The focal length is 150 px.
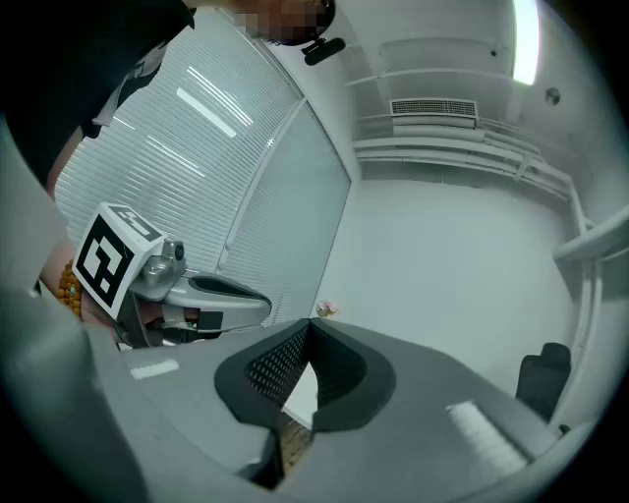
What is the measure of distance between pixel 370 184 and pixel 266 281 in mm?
1810

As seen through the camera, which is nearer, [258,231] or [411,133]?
[258,231]

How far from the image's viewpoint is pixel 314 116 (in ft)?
3.192

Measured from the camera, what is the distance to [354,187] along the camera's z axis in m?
1.766

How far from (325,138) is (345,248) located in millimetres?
1163

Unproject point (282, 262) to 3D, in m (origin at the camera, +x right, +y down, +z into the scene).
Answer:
(-0.219, 0.092, 0.979)

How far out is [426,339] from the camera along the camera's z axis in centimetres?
108.5

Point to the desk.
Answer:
(303,390)

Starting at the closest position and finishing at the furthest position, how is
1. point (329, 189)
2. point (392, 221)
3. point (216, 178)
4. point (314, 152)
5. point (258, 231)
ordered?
point (216, 178) → point (258, 231) → point (314, 152) → point (329, 189) → point (392, 221)

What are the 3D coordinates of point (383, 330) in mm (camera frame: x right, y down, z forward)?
(682, 811, 1290)

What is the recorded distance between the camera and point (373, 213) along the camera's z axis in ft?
5.642

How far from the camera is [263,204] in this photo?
0.791m

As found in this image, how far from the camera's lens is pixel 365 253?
1621 millimetres

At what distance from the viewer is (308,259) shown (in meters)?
1.213

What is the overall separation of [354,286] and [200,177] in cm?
156.6

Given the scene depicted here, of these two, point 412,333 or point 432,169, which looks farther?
point 432,169

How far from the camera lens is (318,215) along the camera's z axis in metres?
1.256

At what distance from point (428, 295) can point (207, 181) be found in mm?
1856
